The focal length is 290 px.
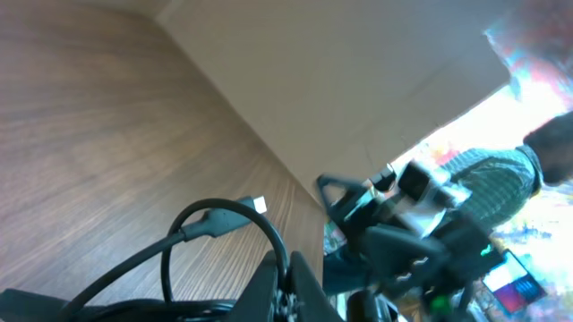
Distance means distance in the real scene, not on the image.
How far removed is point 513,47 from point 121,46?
2.69 m

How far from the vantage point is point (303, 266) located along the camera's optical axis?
0.257 feet

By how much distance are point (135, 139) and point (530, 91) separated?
284.2 cm

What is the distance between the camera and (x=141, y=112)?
0.53m

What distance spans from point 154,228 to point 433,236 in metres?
0.36

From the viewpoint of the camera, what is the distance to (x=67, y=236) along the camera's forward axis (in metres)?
0.30

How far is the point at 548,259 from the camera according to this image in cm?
226.6

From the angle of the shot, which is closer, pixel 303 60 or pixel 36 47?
pixel 36 47

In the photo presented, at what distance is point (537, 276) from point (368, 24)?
2.69 meters

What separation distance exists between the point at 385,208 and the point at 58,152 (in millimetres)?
403

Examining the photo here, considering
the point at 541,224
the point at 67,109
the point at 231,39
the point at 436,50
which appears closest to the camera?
the point at 67,109

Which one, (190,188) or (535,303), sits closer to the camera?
(190,188)

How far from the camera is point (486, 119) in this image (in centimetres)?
235.7

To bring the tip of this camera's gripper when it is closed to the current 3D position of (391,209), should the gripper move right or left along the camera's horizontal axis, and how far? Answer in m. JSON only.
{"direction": "right", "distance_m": 0.123}

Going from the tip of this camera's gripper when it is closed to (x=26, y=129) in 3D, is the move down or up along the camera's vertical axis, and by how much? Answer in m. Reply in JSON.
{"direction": "up", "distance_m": 0.072}

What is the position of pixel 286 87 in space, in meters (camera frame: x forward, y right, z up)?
(0.876, -0.003, 0.226)

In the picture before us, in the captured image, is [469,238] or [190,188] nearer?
[469,238]

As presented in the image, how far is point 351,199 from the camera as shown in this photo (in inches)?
14.25

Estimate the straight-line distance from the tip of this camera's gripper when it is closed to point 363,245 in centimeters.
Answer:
18.3

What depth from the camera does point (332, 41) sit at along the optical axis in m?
0.82

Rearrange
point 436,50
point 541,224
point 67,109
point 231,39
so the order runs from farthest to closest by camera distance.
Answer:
1. point 541,224
2. point 231,39
3. point 436,50
4. point 67,109

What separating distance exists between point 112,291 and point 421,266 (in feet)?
1.02

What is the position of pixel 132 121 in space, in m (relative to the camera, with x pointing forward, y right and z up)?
(0.493, -0.263, 0.070)

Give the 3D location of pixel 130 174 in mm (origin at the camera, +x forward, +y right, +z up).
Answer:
(417, -226, -19)

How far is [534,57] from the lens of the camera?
2.19 meters

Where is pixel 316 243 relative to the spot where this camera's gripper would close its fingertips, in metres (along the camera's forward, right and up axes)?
(0.676, 0.079, -0.184)

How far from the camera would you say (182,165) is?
1.723 ft
